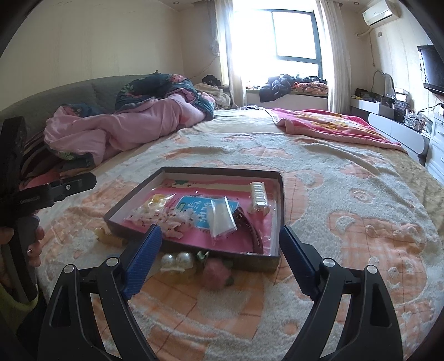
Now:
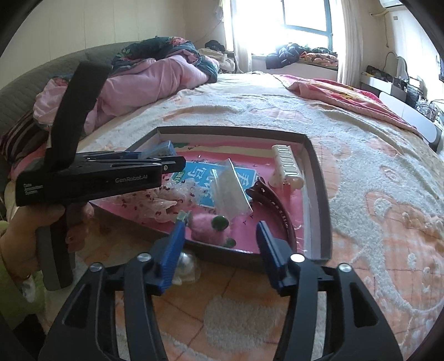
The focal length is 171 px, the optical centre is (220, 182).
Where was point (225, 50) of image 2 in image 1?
[221, 85]
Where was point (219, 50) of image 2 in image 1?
[215, 85]
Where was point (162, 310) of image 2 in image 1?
[169, 293]
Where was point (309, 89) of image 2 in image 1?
[294, 125]
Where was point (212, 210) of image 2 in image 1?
[205, 230]
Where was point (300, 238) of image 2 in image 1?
[267, 247]
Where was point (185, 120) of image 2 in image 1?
[184, 159]
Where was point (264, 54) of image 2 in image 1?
[257, 87]
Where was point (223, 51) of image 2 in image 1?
[219, 86]
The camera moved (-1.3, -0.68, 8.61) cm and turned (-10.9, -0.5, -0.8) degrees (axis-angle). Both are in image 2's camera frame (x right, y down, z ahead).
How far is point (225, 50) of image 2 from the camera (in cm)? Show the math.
Same point in image 1: (221, 85)
Lens distortion: too large to triangulate
Estimated depth ≈ 201.2 cm
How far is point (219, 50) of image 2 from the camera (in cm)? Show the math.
Same point in image 1: (215, 85)
Lens distortion: too large to triangulate
Estimated depth ≈ 200.4 cm
